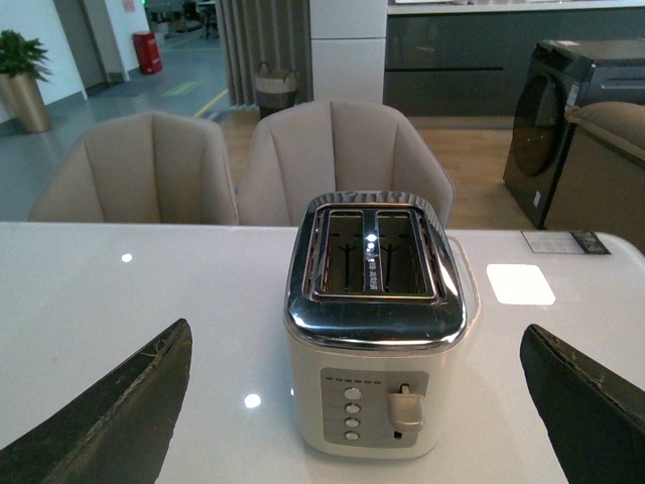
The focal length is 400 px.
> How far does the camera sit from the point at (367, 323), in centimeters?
30.8 centimeters
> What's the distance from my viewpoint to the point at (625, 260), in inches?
27.2 inches
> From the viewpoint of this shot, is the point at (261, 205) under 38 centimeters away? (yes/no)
no
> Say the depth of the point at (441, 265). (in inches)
14.6 inches
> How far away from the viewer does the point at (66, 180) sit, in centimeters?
88.5 centimeters
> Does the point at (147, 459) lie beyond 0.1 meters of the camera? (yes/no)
no
